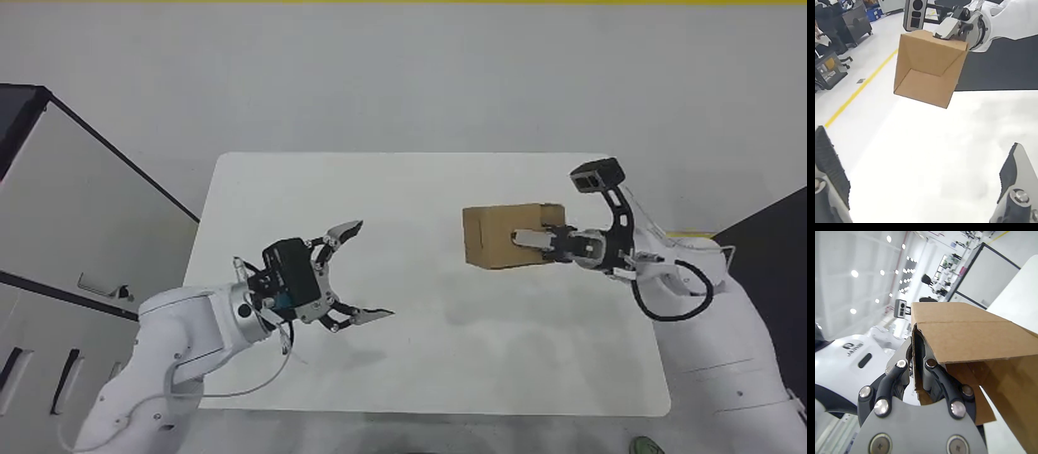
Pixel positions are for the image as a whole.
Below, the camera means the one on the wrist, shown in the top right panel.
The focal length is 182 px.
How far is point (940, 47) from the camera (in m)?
0.216
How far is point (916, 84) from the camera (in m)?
0.247
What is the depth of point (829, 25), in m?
3.180
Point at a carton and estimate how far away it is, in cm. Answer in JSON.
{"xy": [926, 69], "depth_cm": 23.4}
